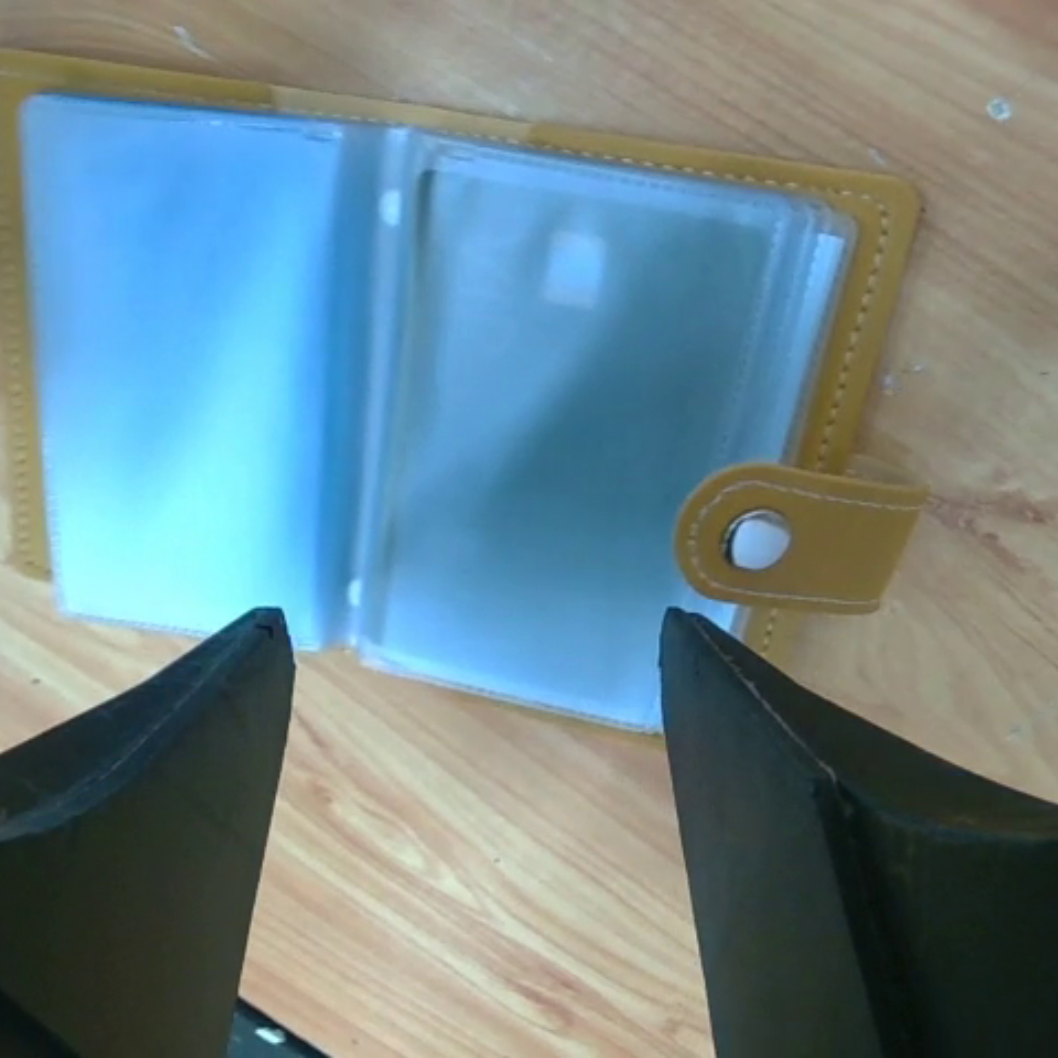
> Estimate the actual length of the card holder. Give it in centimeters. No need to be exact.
The overall length of the card holder works out to 16 cm.
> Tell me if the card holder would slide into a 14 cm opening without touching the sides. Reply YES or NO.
YES.
